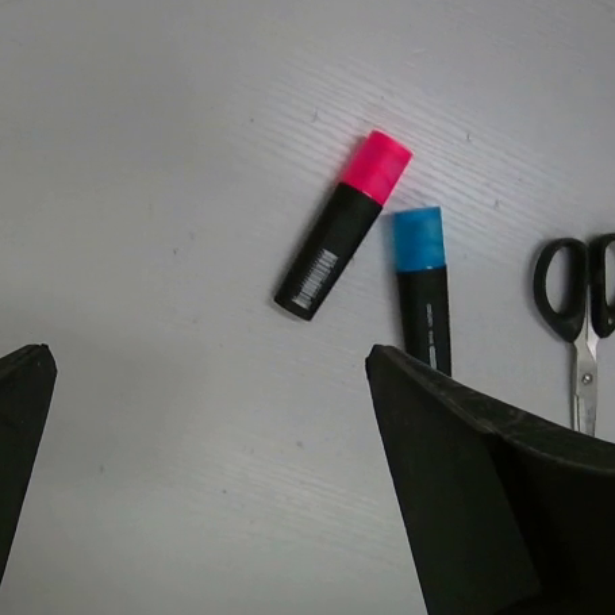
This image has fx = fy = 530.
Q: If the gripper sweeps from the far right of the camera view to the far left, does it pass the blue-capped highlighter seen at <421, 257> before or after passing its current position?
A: Before.
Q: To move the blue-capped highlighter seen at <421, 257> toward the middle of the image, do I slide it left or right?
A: Left.
